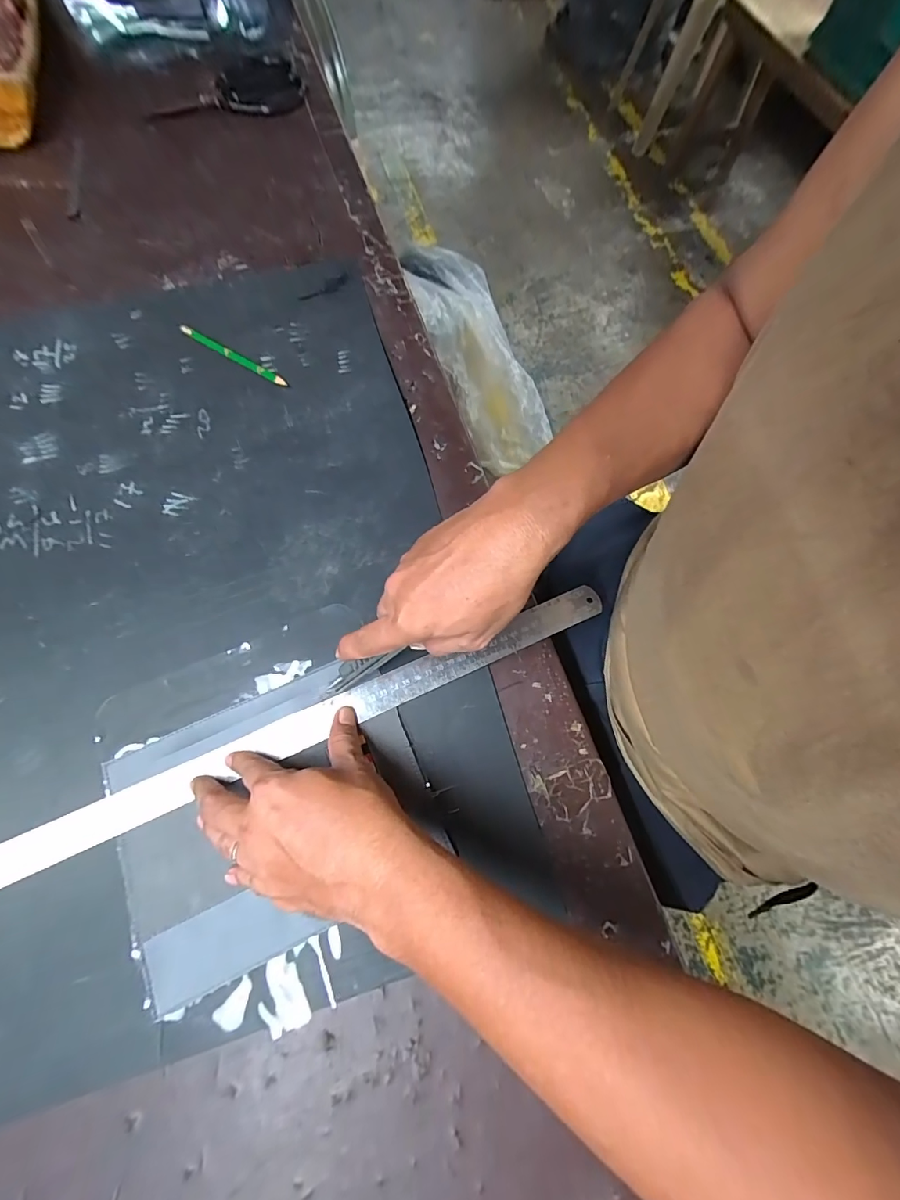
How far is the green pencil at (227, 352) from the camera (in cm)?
45.7
